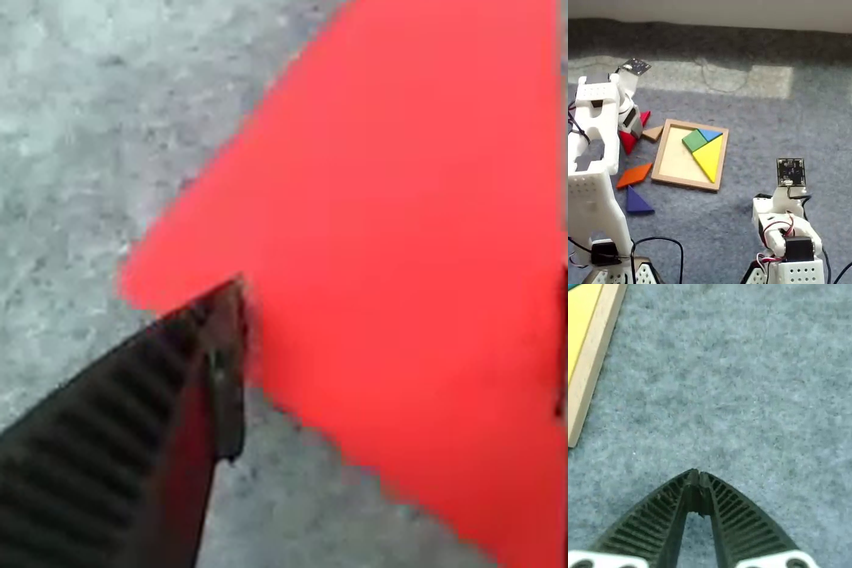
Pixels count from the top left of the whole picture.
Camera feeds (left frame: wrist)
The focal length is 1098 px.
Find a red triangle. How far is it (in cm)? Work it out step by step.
Position in the image: (411, 225)
Opposite edges: (181, 195), (562, 195)
Apparent size = 562 - 181 = 381 px
Real size ≈ 4.0 cm
Distance from the camera = focal length · real size / apparent size = 1098 · 4.0 / 381 = 11.5 cm
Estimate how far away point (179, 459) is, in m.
0.10
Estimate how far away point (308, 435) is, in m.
0.14
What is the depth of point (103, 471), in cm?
9.8
